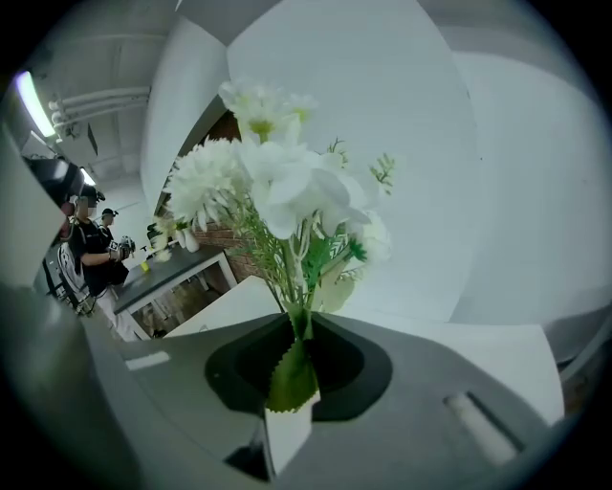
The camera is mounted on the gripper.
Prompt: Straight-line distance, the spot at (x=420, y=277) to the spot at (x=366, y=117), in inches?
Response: 10.0 in

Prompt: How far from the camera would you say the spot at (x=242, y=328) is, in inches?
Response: 2.9 in

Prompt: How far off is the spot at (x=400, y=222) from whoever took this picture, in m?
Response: 0.184 m

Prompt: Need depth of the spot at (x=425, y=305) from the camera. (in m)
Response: 0.201 m

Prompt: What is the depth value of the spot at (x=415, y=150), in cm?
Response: 13.6 cm

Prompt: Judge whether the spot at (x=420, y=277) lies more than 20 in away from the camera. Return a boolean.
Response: False

